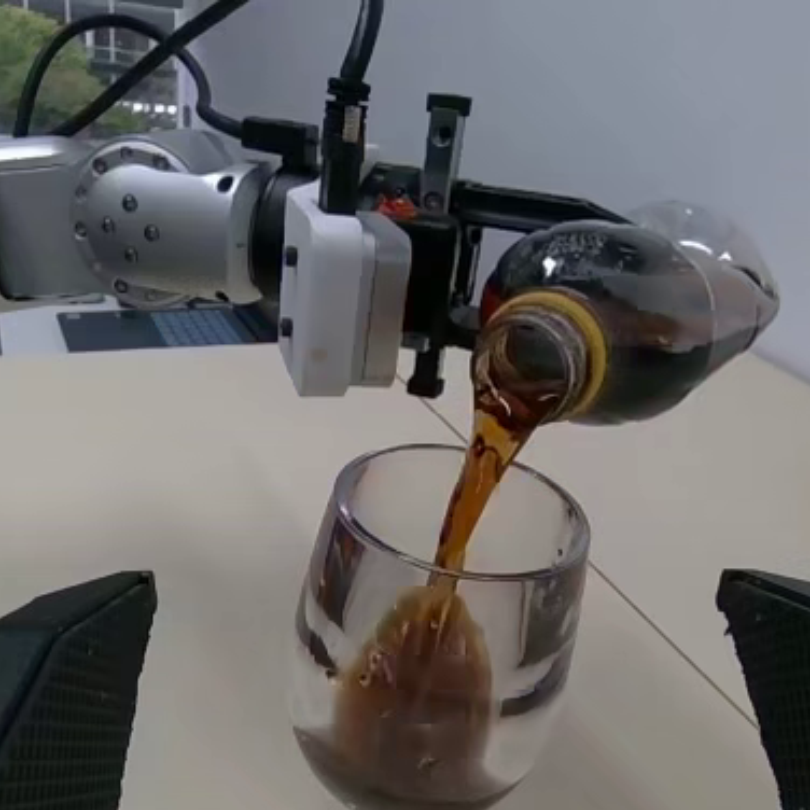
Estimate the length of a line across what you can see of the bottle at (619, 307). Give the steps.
Real span ≈ 5.0 cm
Opposite edges: (602, 223), (643, 419)
Span in the image = √((643 - 602)² + (419 - 223)²) = 200 px
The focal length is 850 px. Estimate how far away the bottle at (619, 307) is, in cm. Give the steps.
Depth = focal length · real span / span in the image = 850 · 5.0 / 200 = 21.2 cm
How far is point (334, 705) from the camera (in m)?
0.202
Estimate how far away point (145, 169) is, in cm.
28.1
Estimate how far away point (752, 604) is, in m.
0.096
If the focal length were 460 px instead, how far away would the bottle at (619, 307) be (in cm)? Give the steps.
Depth = focal length · real span / span in the image = 460 · 5.0 / 200 = 11.5 cm
